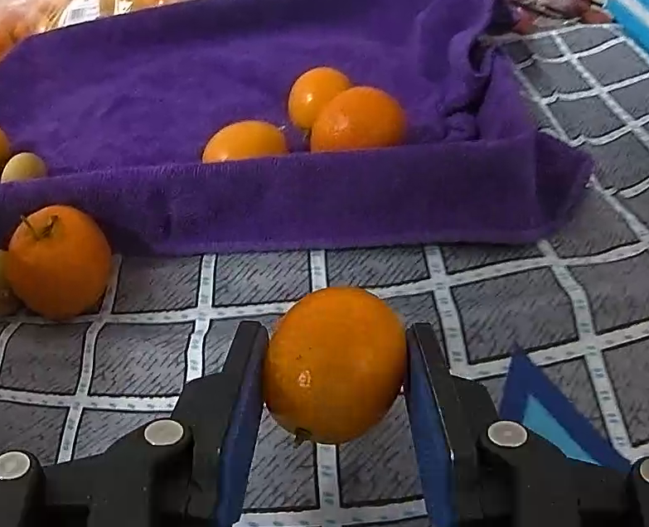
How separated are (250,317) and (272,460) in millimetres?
55

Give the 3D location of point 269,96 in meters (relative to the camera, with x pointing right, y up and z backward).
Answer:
(-0.030, 0.091, -0.268)

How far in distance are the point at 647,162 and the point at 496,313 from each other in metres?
0.115

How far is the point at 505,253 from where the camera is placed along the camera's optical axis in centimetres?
17.6

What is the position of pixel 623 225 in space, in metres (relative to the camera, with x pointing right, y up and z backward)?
(0.116, 0.012, -0.174)

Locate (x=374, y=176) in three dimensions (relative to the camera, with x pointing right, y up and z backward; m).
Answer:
(0.017, 0.030, -0.173)

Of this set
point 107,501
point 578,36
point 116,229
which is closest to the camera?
point 107,501

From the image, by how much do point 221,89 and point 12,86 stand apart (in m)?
0.164

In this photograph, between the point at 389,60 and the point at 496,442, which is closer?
the point at 496,442

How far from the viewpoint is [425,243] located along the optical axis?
185 mm

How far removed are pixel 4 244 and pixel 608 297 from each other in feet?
0.794

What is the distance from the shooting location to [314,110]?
0.219 metres

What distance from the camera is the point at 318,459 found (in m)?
0.137

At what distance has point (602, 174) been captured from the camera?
205mm

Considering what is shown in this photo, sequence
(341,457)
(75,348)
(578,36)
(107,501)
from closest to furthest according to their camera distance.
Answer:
(107,501), (341,457), (75,348), (578,36)

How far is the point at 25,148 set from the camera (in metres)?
0.266

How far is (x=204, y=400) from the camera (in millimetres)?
87

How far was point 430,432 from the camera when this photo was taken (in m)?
0.083

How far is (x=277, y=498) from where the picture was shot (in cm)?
13.0

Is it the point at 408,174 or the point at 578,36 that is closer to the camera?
the point at 408,174

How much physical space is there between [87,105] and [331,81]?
0.174m

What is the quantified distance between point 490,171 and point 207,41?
0.243 metres
